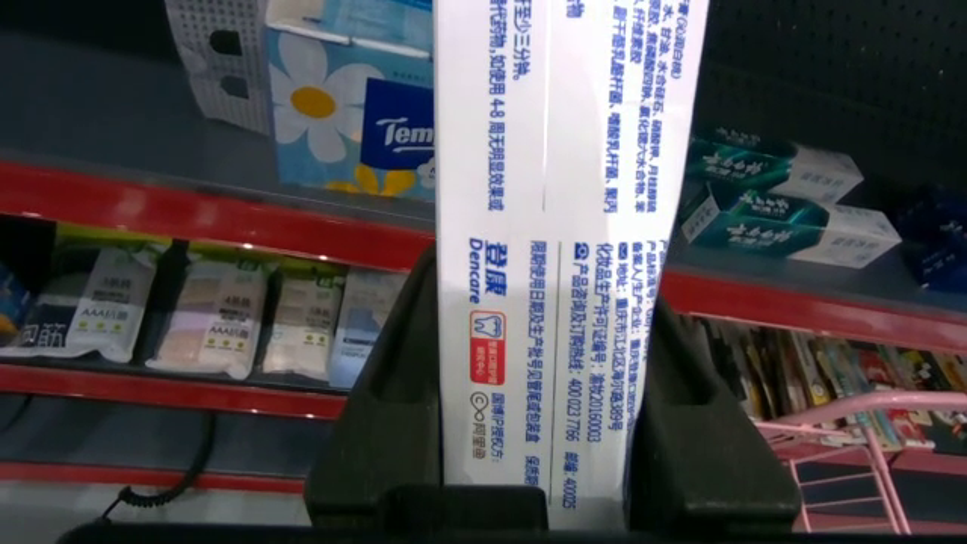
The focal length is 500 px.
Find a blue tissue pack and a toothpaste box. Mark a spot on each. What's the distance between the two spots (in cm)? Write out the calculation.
Blue tissue pack: at (348, 46), depth ≈ 30.6 cm
Toothpaste box: at (747, 219), depth ≈ 46.0 cm
Gap across the image ≈ 34.1 cm
Depth gap = 46.0 - 30.6 = 15.4 cm
Distance = √(gap across the image² + depth gap²) = √(34.1² + 15.4²) = 37.4 cm
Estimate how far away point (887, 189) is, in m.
0.64
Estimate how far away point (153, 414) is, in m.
1.03
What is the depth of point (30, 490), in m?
1.01
